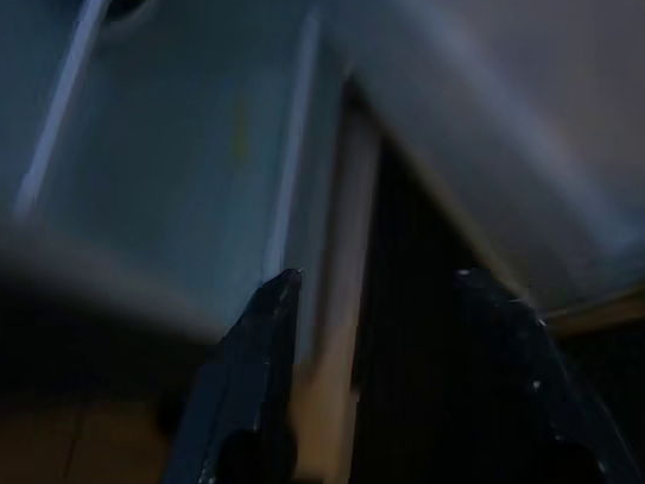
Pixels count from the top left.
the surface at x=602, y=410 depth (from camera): 7 cm
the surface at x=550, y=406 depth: 7 cm
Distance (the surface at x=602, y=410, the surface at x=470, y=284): 4 cm
